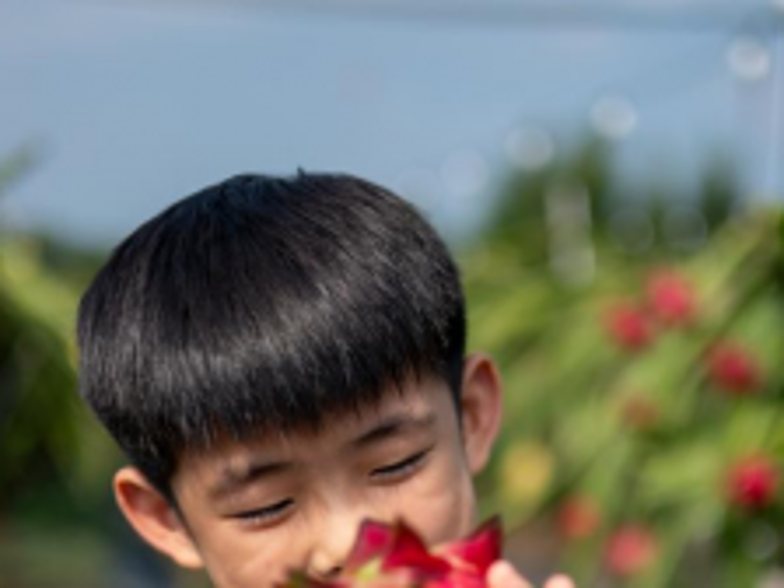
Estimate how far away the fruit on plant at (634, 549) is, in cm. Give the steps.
Opposite edges: (605, 550), (657, 550)
Actual size ≈ 13.6 cm
Size in the image = 657 - 605 = 52 px
Focal length ≈ 1550 px
Distance = focal length · actual size / size in the image = 1550 · 13.6 / 52 = 405.4 cm
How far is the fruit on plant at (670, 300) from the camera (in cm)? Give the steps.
Opposite edges: (669, 270), (669, 325)
Actual size ≈ 14.4 cm
Size in the image = 325 - 270 = 55 px
Distance = focal length · actual size / size in the image = 1550 · 14.4 / 55 = 405.8 cm
